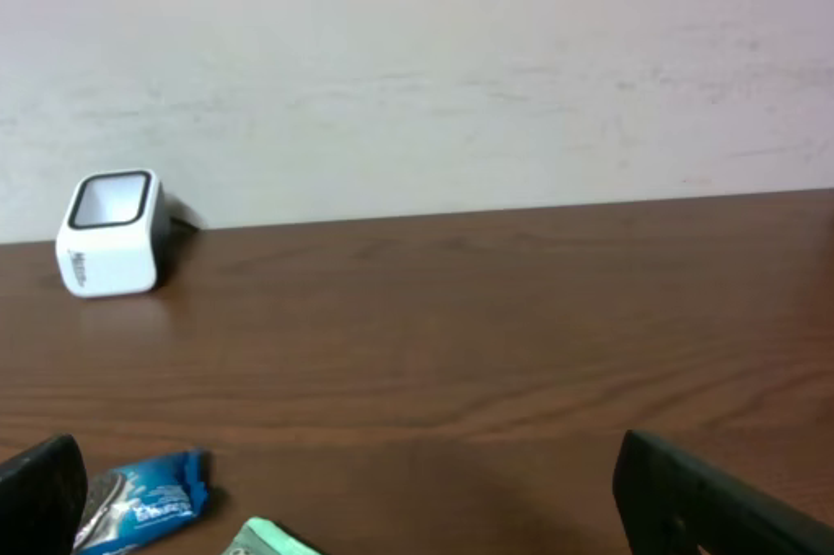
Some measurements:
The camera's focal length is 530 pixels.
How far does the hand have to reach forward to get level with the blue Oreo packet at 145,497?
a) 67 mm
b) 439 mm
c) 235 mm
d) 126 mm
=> d
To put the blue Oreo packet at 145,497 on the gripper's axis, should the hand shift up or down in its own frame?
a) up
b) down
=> b
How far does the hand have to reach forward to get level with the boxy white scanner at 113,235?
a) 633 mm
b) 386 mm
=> b
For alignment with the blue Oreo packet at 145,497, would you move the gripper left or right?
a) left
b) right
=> a
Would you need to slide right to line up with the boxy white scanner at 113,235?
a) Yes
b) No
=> b
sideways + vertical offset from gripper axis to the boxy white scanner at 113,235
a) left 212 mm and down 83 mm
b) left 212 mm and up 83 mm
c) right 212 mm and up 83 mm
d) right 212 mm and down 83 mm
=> a
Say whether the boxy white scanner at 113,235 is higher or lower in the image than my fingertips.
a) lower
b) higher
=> b
